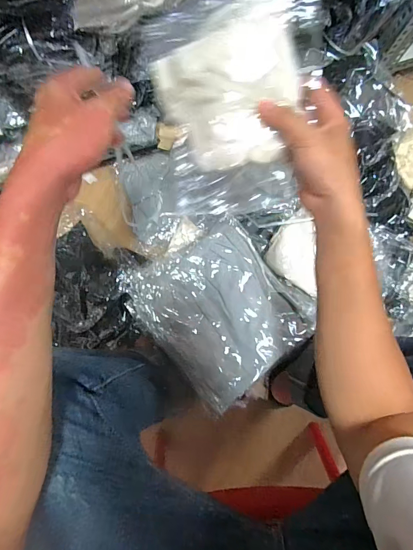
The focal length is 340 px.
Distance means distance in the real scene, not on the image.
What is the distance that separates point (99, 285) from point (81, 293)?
4.1 centimetres

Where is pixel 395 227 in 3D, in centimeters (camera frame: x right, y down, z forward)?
(44.2, -11.1, 79.1)

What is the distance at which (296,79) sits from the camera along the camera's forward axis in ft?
1.094

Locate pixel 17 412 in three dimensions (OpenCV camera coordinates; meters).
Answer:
(-0.135, 0.099, 0.249)

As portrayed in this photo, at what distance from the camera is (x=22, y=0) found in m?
0.465

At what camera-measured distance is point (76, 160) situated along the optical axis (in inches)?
10.07

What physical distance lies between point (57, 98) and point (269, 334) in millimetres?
448

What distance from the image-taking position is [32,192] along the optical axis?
0.247m

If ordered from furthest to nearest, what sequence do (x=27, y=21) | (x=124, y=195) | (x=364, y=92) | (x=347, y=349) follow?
(x=124, y=195) → (x=364, y=92) → (x=27, y=21) → (x=347, y=349)

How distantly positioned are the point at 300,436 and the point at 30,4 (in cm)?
91.2

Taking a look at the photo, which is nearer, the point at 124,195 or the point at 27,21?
the point at 27,21

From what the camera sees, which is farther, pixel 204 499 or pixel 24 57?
pixel 24 57

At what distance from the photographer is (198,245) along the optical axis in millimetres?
611

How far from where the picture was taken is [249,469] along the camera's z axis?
0.782 meters

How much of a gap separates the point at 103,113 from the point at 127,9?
0.369 metres

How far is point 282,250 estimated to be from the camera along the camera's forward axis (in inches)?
27.71

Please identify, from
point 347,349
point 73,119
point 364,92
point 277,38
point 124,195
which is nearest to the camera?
point 73,119

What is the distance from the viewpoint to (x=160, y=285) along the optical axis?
0.585m

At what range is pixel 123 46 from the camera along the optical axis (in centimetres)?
55.5

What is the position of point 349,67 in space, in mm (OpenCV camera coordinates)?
(278, -403, 644)

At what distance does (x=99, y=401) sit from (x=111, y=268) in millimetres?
363

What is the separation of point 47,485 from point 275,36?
451 millimetres

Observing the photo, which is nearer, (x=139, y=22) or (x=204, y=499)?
(x=204, y=499)
